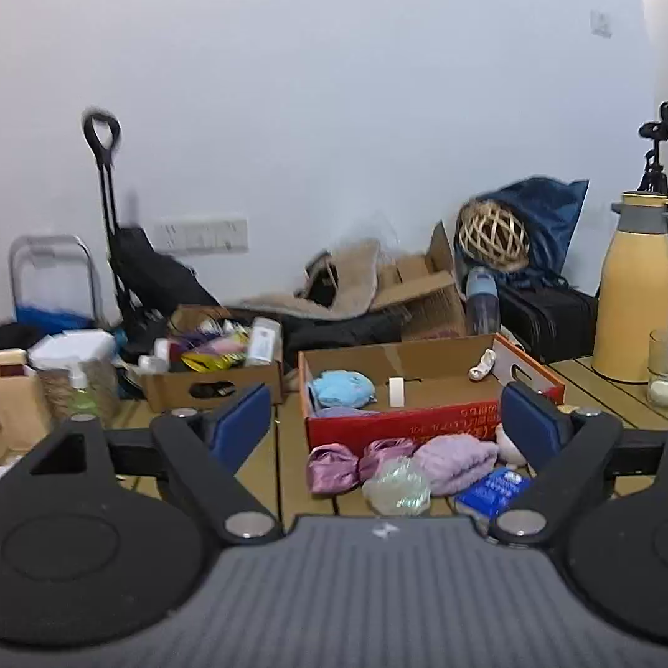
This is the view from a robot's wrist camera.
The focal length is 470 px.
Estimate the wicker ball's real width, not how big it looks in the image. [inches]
About 7 in
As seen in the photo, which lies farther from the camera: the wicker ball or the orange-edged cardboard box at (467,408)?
The wicker ball
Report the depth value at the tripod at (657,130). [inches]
About 44 in
